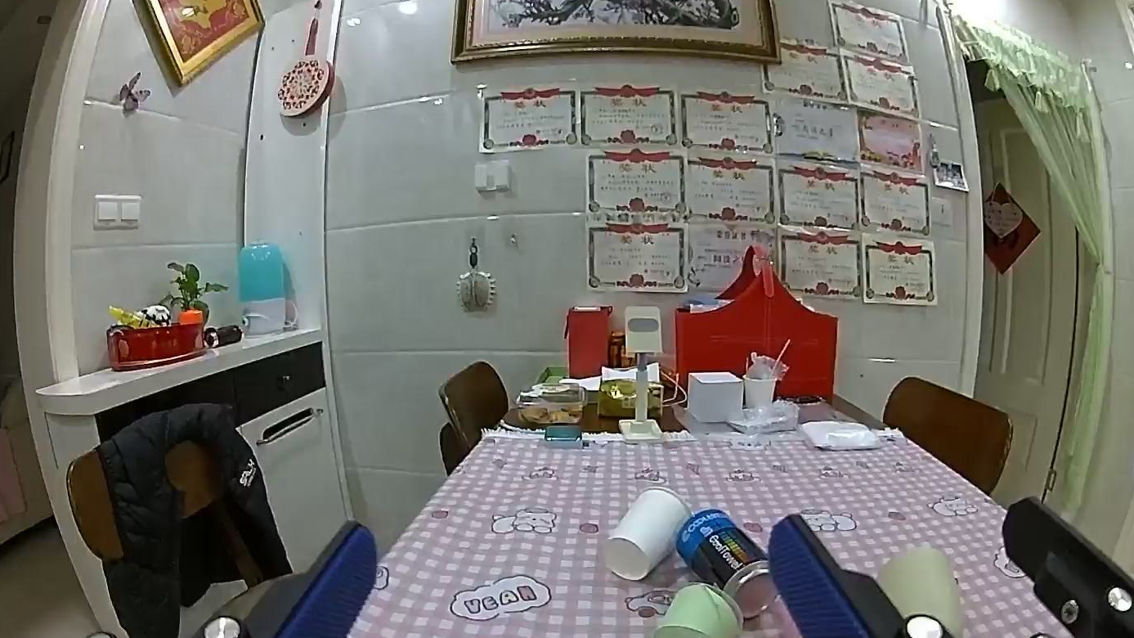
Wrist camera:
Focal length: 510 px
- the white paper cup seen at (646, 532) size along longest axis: 10.5 centimeters
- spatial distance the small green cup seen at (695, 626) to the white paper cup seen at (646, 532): 14.4 centimeters
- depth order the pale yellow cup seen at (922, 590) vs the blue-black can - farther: the blue-black can
